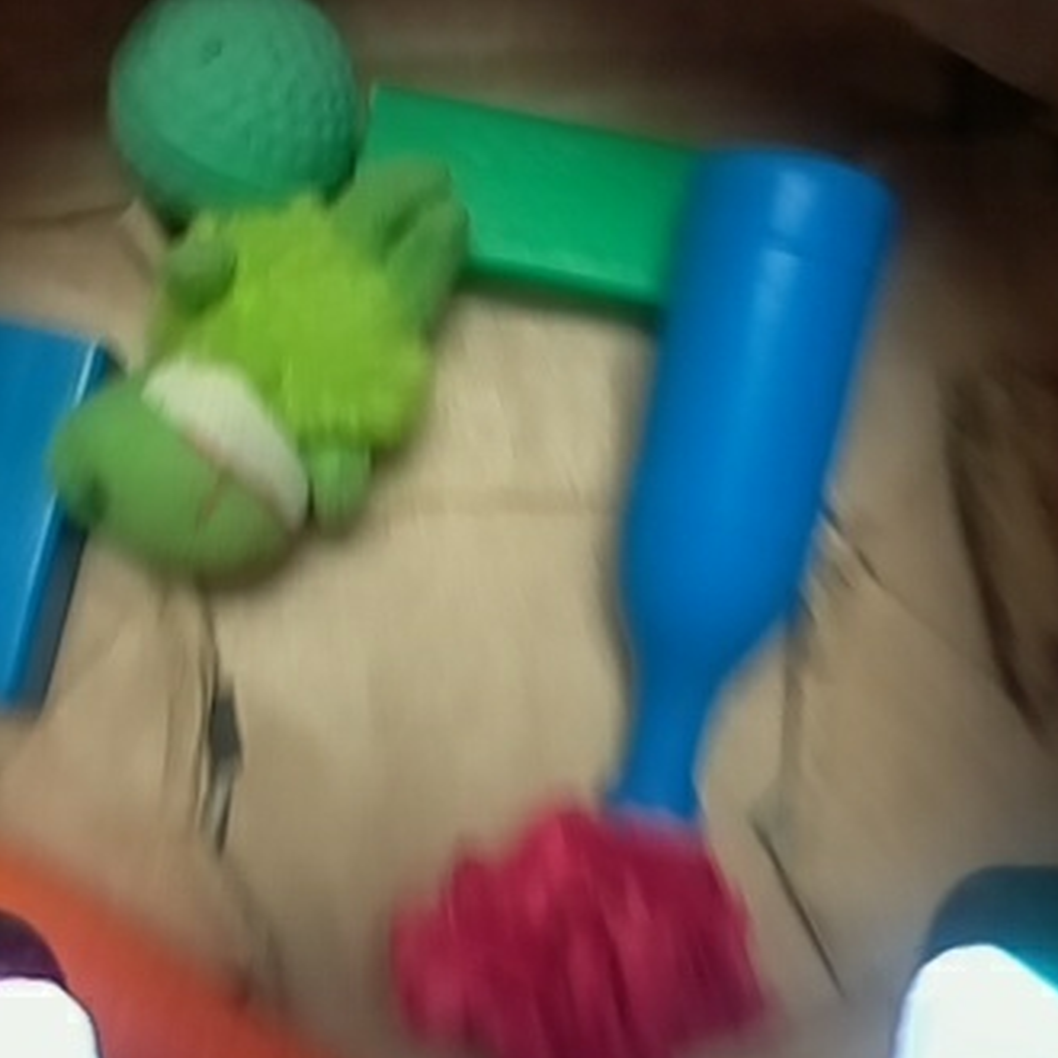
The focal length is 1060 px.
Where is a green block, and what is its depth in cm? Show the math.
Pixel: (537, 187)
Opposite edges: (504, 286), (541, 117)
Apparent span = √((541 − 504)² + (286 − 117)²) = 173 px
Physical span ≈ 3.0 cm
Depth = focal length × physical span ÷ apparent span = 1060 × 3.0 ÷ 173 = 18.4 cm
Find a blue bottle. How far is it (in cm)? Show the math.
Pixel: (742, 428)
Opposite edges: (641, 810), (805, 156)
Apparent span = √((805 − 641)² + (810 − 156)²) = 674 px
Physical span ≈ 10.7 cm
Depth = focal length × physical span ÷ apparent span = 1060 × 10.7 ÷ 674 = 16.8 cm
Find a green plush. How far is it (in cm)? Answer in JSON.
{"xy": [264, 395], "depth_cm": 16.1}
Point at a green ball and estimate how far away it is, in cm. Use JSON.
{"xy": [232, 91], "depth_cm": 15.8}
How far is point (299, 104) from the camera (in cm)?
16.1
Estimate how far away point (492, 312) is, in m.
0.19
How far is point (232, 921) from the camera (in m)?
0.18
